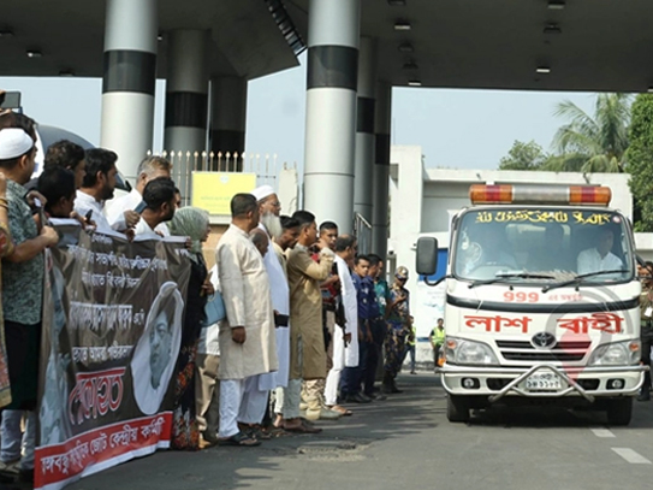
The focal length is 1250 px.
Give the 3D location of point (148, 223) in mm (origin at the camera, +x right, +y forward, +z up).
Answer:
(-1422, 10006, 173)

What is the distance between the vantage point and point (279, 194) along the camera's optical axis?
2144 centimetres

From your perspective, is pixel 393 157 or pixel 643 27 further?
pixel 393 157

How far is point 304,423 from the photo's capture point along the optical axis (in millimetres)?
12605

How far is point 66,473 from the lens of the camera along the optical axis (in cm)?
784

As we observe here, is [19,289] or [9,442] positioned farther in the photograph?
[9,442]

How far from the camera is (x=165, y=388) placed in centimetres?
996

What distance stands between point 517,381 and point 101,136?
11.2 m

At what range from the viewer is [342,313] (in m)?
15.1

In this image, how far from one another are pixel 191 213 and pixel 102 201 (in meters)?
1.63

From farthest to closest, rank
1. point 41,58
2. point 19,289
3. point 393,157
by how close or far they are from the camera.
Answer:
point 393,157 → point 41,58 → point 19,289

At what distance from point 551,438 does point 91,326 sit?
5.38 m

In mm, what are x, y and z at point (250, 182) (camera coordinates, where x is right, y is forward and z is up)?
(-1227, 20247, 1014)

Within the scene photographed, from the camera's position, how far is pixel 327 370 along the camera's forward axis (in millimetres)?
14639

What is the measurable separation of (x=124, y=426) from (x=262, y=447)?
2.07m

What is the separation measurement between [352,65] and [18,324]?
14261 millimetres

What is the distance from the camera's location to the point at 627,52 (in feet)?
98.6

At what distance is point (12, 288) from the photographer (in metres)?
7.38

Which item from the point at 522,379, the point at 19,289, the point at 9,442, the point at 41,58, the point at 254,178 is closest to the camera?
the point at 19,289

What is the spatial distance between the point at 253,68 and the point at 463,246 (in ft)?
68.2

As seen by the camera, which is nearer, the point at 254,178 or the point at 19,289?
the point at 19,289

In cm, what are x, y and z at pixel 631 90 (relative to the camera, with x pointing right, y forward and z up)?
(874, 3545, 441)

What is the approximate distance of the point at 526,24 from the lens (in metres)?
27.6
